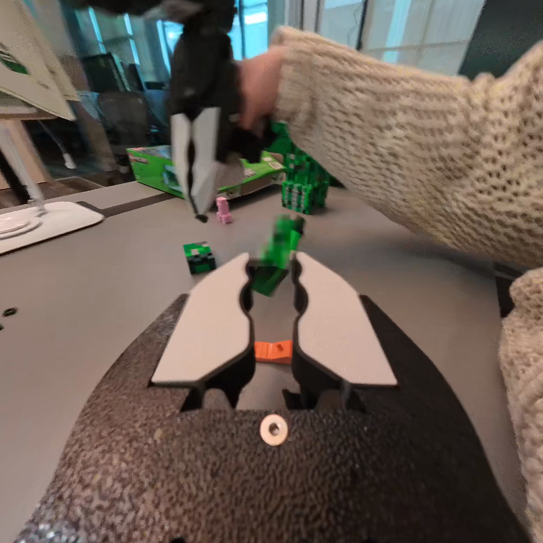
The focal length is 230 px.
Farther one, the spot at (98, 3) or the spot at (146, 190)? Format: JSON

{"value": "spot at (146, 190)"}

So which is further, the spot at (340, 281) or the spot at (153, 356)? Format: JSON

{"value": "spot at (340, 281)"}

Taking depth into account, what's the distance between the spot at (146, 190) and the spot at (79, 3) (centimetres)? Roughly is fine. Format: JSON

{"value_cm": 44}

distance from the spot at (153, 356) to the spot at (98, 3) (centimetres)? Roughly is fine. Format: JSON

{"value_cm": 22}

Of the spot at (79, 3) and the spot at (178, 247), which is a longer way from the camera? Format: JSON

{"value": "spot at (178, 247)"}

distance camera the spot at (143, 112)
Report lengths in centimetres. Roughly is fine. Format: JSON

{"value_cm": 278}

How long would a straight line from the spot at (143, 112) to the spot at (178, 247) be (centimetres)? Roughly is fine. Format: JSON

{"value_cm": 342}

